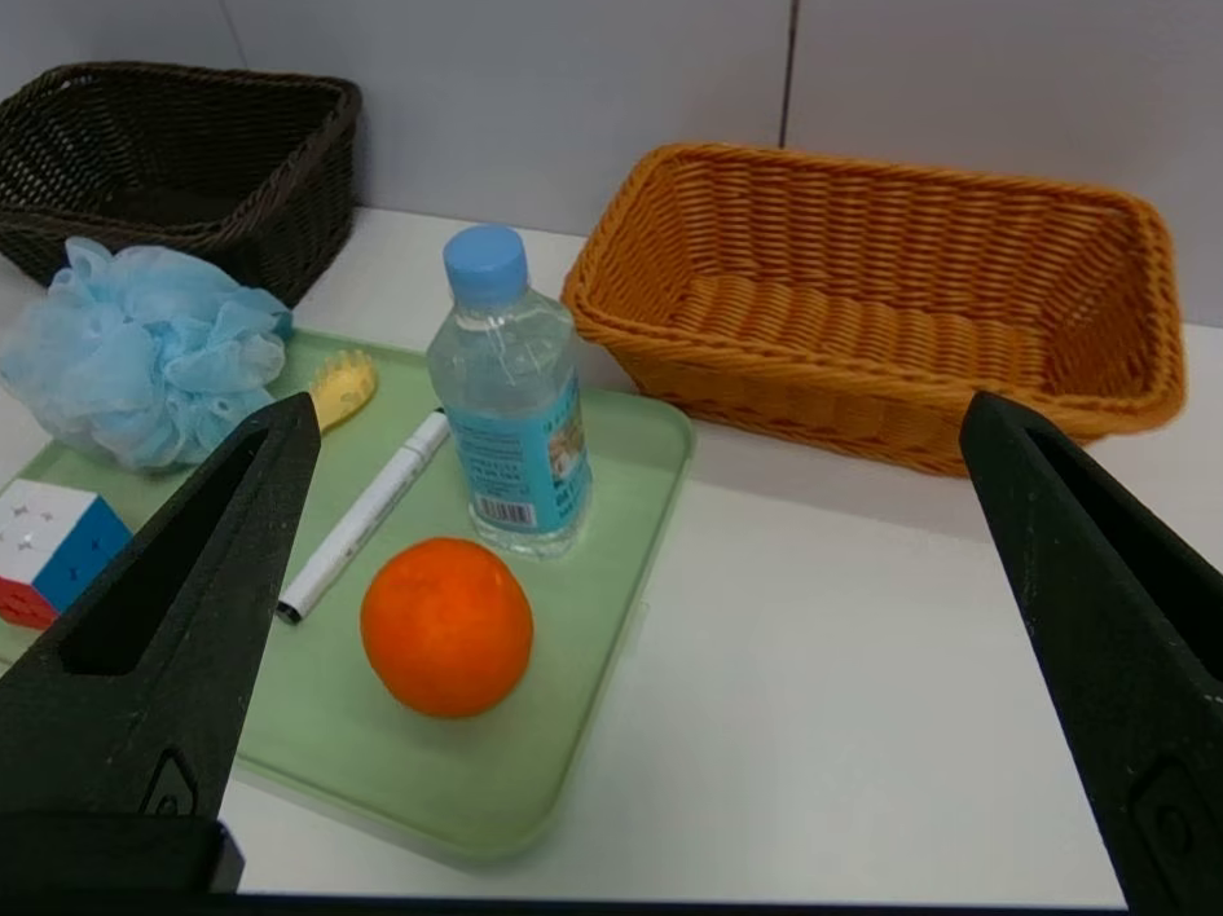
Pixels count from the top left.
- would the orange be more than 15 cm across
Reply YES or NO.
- NO
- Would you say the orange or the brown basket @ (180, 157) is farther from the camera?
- the brown basket
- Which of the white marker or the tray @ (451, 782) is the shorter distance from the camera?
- the tray
